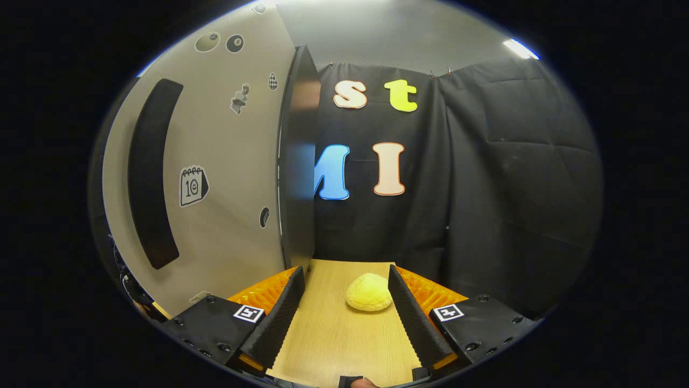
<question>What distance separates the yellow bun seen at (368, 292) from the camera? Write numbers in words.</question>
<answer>Forty-five centimetres</answer>
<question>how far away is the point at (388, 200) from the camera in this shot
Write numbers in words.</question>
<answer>Eighty centimetres</answer>
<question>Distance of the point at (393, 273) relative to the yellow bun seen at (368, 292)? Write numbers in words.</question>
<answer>Forty-one centimetres</answer>
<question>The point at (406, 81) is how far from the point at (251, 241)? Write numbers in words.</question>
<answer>One hundred eleven centimetres</answer>
